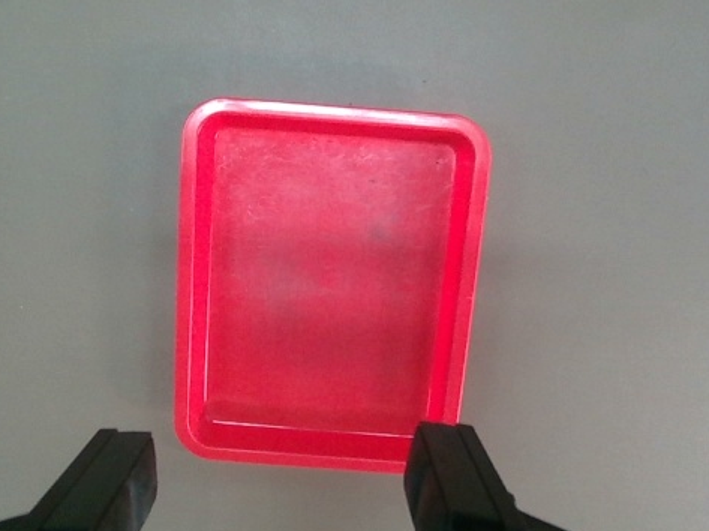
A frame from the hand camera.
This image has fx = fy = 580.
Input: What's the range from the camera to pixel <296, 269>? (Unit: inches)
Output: 21.2 inches
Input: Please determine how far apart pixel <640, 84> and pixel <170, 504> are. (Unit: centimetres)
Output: 60.1 centimetres
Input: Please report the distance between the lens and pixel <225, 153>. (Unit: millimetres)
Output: 515 millimetres
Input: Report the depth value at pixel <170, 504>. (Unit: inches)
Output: 23.0 inches
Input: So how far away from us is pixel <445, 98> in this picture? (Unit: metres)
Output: 0.515 metres
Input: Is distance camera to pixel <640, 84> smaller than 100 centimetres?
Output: Yes
